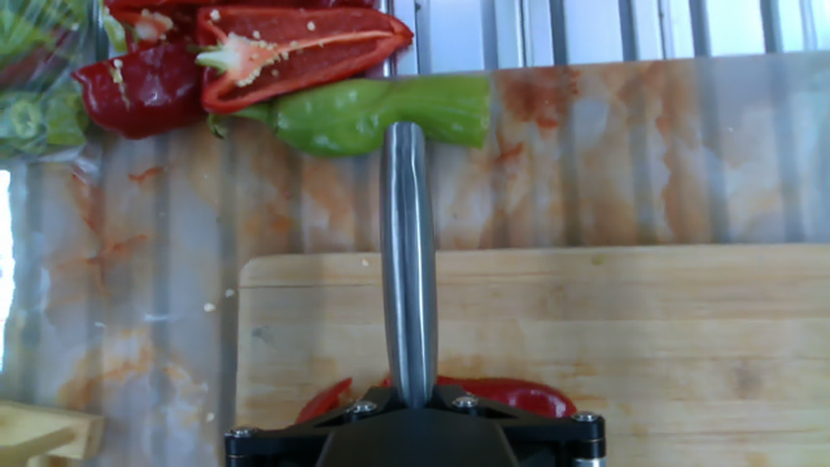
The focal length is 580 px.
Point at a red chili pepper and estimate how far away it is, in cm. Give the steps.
Pixel: (143, 104)
Opposite edges: (87, 110), (199, 78)
Size in pixels = sqrt((199 - 87)**2 + (110 - 78)**2) = 116 px
True size ~ 6.1 cm
Depth = focal length * true size / size in pixels = 580 * 6.1 / 116 = 30.5 cm
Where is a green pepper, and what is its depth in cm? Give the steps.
Pixel: (332, 118)
Opposite edges: (265, 123), (489, 108)
Size in pixels = sqrt((489 - 265)**2 + (123 - 108)**2) = 225 px
True size ~ 12.5 cm
Depth = focal length * true size / size in pixels = 580 * 12.5 / 225 = 32.2 cm
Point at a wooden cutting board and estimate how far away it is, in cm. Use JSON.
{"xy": [676, 332], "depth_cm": 30.8}
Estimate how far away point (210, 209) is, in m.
0.351
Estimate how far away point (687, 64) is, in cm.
33.8
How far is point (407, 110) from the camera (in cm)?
31.9
